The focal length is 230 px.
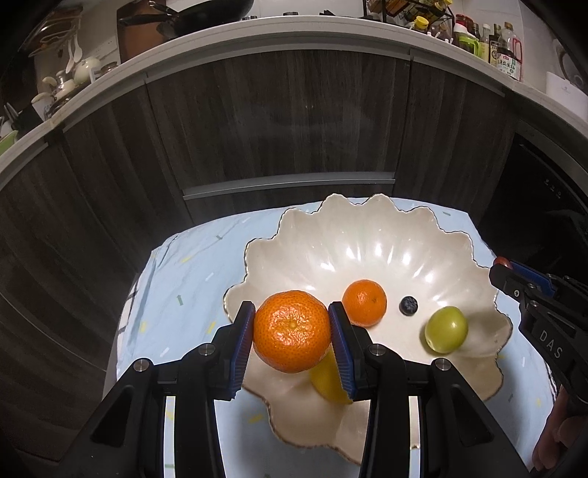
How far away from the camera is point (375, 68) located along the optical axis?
334 millimetres

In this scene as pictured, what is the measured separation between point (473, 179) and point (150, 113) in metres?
0.921

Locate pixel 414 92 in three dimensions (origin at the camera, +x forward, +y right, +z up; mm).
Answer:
(363, 280, 358)

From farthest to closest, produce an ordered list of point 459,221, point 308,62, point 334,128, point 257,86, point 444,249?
point 334,128 > point 257,86 > point 308,62 > point 459,221 > point 444,249

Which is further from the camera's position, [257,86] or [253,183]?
[253,183]

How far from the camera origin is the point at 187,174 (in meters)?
0.510

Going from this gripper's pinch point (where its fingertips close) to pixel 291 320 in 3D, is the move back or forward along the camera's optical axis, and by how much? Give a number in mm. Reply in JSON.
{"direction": "back", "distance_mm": 30}

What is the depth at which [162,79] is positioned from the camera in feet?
1.046

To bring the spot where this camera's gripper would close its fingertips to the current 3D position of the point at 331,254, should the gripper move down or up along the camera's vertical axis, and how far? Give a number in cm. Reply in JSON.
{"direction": "up", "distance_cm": 2.9}

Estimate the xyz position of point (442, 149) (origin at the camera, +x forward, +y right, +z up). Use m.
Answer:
(0.464, 0.405, 0.271)

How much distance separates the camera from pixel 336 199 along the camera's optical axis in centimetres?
26.6

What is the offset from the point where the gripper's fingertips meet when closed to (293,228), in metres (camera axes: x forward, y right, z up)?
(0.122, 0.002, 0.059)

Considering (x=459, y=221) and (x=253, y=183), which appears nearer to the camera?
(x=459, y=221)

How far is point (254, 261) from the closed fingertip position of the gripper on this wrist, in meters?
0.099

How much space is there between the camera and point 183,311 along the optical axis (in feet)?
0.798

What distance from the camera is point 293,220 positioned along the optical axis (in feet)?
0.831

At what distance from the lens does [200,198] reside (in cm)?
56.5

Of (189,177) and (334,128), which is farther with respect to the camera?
(189,177)

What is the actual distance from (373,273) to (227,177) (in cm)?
42.6

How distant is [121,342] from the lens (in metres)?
0.211

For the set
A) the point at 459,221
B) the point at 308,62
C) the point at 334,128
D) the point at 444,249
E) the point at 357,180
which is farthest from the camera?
the point at 357,180

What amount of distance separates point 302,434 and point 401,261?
0.726 feet

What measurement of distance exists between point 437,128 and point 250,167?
0.491 meters

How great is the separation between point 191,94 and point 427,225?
1.635 feet

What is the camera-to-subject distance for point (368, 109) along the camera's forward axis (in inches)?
16.09

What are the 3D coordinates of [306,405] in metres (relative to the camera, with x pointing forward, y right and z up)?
(0.156, 0.012, -0.128)

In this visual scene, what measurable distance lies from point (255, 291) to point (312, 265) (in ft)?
0.260
